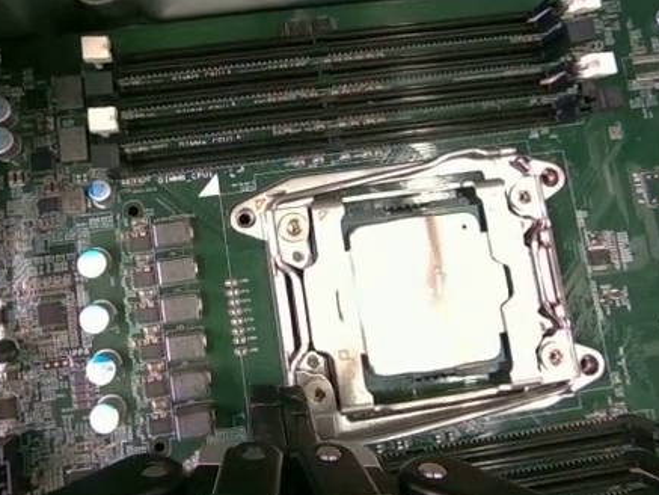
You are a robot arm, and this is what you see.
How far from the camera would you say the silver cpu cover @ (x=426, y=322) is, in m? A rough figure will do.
~0.17 metres.

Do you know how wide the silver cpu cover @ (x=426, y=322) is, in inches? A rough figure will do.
~3 inches.

